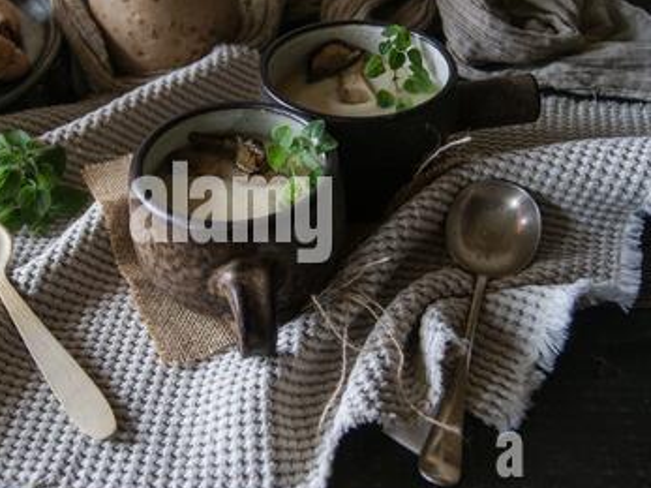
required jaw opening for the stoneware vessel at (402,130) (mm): 114
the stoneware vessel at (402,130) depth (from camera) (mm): 854
